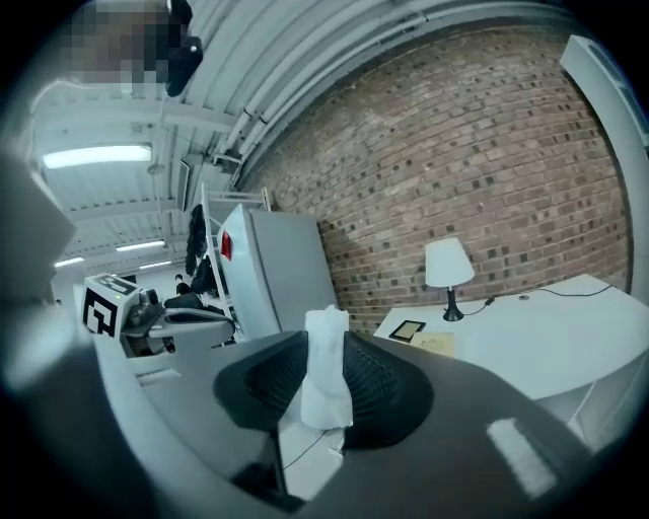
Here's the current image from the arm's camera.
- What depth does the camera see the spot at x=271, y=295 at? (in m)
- The spot at x=271, y=295 appears at a camera distance of 0.702 m.
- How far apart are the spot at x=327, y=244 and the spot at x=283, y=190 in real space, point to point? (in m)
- The estimated distance from the spot at x=283, y=190 to the spot at x=327, y=244 is 0.698 m.
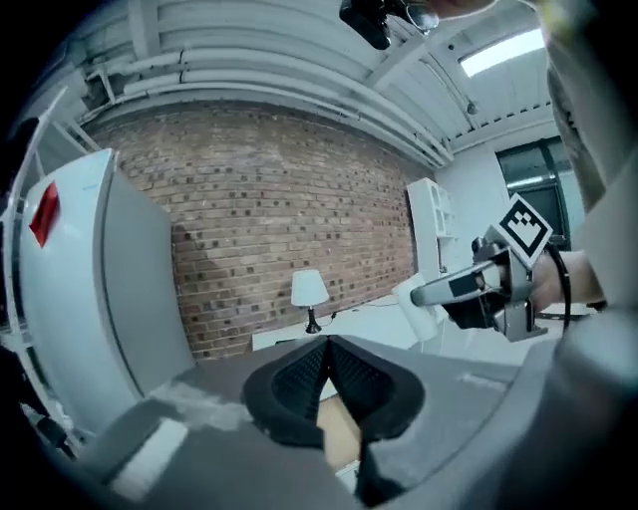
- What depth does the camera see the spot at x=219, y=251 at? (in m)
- The spot at x=219, y=251 appears at a camera distance of 0.743 m.
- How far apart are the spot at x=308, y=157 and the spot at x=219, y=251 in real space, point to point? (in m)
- The estimated distance from the spot at x=219, y=251 to the spot at x=308, y=157 is 0.892 m.
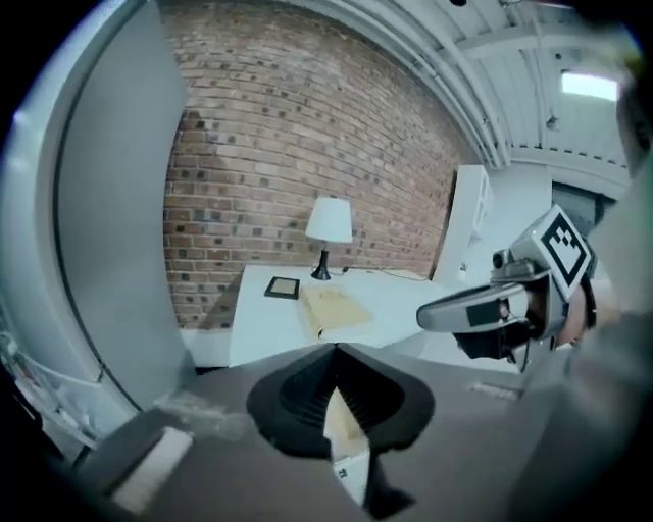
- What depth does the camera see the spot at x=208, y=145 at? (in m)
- The spot at x=208, y=145 appears at a camera distance of 0.452 m.
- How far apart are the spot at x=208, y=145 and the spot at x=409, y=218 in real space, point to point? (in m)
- The estimated distance from the spot at x=409, y=218 to the spot at x=208, y=145 is 1.288 m.
